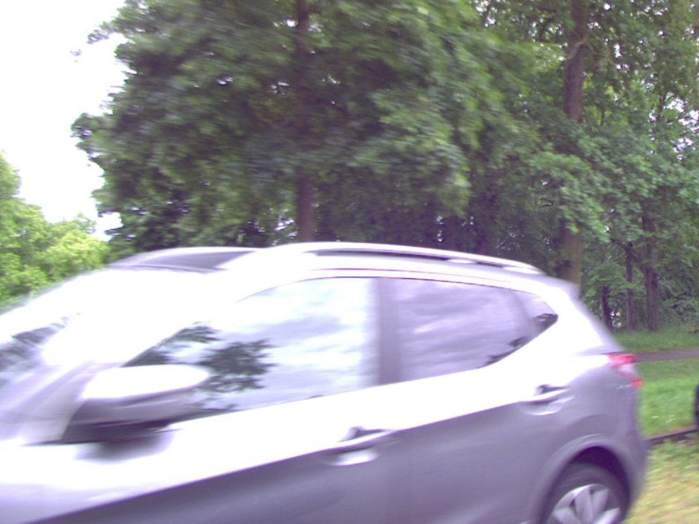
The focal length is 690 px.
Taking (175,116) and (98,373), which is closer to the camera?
(98,373)

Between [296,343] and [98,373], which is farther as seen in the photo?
[98,373]

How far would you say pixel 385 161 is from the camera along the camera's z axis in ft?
21.4

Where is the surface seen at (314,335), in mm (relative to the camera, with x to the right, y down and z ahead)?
(-108, 236, 2370)

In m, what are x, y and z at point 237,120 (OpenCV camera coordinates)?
(-1.10, -1.38, 7.43)

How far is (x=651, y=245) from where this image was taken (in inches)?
1207

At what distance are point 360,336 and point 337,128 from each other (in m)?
5.01

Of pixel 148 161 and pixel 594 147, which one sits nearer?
pixel 148 161

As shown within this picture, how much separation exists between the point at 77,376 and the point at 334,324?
1518 millimetres

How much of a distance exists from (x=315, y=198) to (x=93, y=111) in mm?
3268

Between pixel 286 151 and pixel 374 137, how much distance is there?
1.14 metres

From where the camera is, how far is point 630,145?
1226cm

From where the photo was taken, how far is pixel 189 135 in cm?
801

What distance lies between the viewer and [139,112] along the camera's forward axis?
28.6 feet

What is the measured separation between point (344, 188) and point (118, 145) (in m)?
4.16

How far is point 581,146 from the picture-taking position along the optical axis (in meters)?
12.1

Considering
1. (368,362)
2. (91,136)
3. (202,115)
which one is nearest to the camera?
(368,362)

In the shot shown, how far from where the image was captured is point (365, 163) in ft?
22.0

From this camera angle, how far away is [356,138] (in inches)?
305

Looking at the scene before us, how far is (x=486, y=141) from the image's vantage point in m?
9.11

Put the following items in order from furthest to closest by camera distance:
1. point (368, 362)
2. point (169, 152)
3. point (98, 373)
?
point (169, 152)
point (368, 362)
point (98, 373)

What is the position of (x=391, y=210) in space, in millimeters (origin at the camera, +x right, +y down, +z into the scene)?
(970, -1097, 15661)

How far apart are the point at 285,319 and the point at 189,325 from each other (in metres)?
0.30
